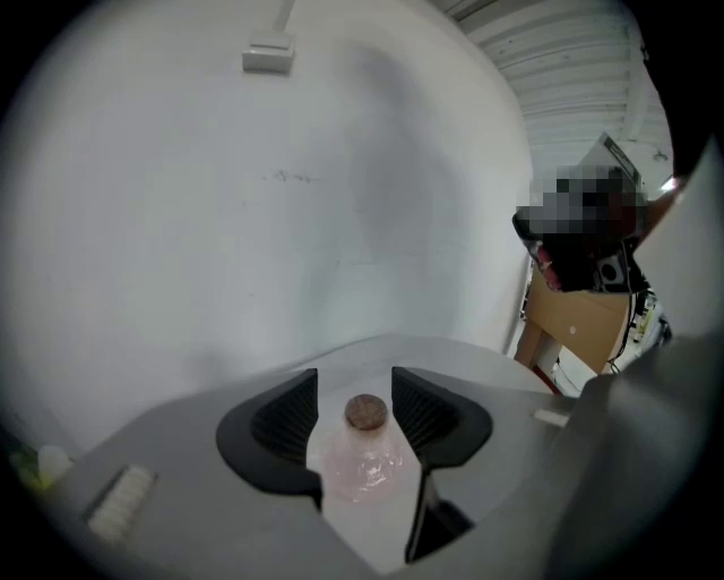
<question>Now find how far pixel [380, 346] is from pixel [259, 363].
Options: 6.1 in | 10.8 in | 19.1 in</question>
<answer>10.8 in</answer>
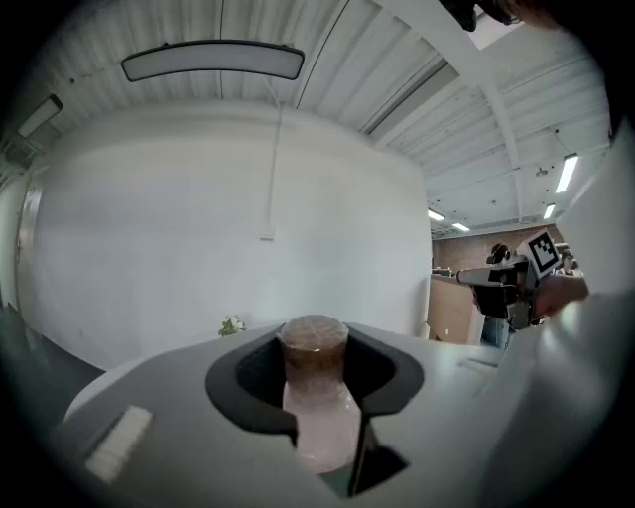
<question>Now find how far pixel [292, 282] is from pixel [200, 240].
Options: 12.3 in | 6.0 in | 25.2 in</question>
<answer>25.2 in</answer>
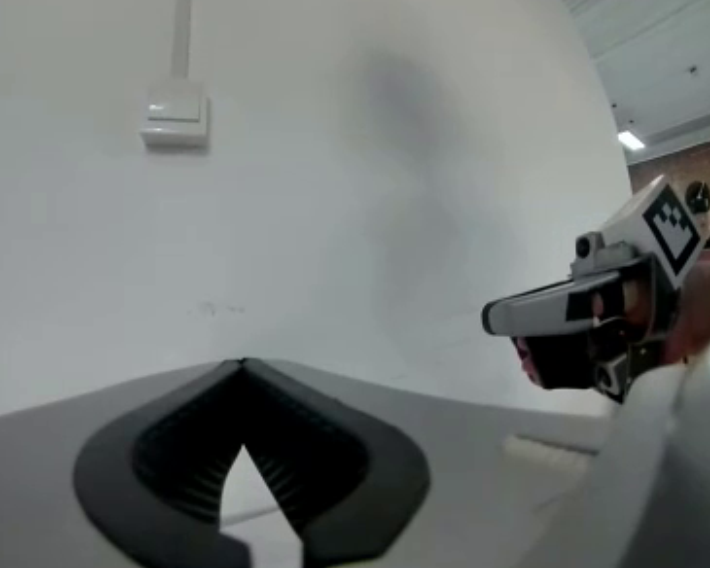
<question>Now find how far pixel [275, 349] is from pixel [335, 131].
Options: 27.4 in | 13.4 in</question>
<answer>13.4 in</answer>
